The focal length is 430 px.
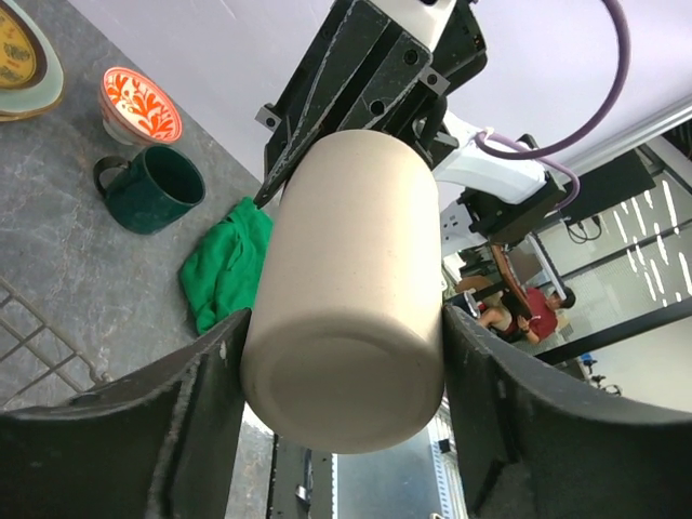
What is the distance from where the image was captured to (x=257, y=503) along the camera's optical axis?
0.497 m

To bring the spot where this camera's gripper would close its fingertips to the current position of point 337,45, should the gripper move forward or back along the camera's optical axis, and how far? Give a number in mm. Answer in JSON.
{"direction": "forward", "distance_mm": 73}

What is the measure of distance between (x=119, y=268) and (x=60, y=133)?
0.183 m

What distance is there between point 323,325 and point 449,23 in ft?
0.859

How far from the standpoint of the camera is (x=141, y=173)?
477 mm

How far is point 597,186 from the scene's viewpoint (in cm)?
105.2

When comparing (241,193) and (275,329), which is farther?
(241,193)

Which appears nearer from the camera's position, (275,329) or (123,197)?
(275,329)

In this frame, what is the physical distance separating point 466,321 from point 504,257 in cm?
372.5

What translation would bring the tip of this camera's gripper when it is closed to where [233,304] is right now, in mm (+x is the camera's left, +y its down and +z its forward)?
(157, 40, 417)

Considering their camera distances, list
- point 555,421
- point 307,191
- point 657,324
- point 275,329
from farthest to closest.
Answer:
point 657,324
point 307,191
point 275,329
point 555,421

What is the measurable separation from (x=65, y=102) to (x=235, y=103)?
0.312 meters

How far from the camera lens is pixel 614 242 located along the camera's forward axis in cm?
423.7

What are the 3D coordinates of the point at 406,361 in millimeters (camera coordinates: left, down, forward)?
(-15, 28, 117)

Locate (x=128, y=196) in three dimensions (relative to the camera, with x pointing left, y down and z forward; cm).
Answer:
(26.2, -7.6, 49.2)

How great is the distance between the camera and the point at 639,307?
4.046 metres

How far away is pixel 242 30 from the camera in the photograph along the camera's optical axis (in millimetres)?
708

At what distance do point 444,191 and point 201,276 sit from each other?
0.602 m

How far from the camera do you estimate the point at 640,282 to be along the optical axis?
13.357 feet

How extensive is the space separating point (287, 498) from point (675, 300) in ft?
15.000

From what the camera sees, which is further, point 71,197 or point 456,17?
point 71,197

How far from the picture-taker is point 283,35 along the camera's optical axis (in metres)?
0.718

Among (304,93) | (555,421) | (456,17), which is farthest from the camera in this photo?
(456,17)

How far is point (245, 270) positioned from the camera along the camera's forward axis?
2.037ft

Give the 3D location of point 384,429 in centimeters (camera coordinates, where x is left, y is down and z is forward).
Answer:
(-1.0, 5.2, 13.0)

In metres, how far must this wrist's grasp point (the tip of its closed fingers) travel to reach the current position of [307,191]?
0.049

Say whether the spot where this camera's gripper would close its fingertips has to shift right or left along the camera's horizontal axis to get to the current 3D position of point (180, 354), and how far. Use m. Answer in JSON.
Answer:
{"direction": "left", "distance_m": 0.039}
